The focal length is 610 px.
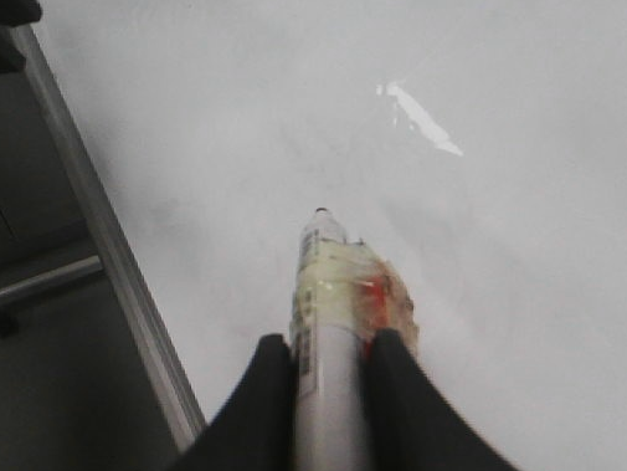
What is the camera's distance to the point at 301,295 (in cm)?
12.8

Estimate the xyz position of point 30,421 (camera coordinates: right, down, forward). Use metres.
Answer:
(-0.520, 0.341, 1.157)

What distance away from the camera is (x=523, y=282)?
20.6cm

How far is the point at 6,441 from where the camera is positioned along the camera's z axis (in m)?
1.142

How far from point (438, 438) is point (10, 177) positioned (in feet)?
3.641

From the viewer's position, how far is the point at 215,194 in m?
0.304

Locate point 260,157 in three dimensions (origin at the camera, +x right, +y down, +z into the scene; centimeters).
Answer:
(-2.5, -3.7, 28.8)

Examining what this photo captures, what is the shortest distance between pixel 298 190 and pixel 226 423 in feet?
0.633

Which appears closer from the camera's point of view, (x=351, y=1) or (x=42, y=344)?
(x=351, y=1)

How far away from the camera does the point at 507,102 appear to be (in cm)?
21.7

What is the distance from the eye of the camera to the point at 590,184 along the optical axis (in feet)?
0.645

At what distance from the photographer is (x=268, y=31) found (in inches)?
11.73

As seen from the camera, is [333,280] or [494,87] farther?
[494,87]

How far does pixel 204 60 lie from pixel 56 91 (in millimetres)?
145

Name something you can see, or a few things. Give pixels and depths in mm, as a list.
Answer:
- white marker pen [333, 303]: 119 mm
- metal bar [30, 285]: 1263 mm

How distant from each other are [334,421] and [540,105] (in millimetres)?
160

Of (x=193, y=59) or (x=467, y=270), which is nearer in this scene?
(x=467, y=270)

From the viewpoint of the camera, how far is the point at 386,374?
3.74 inches
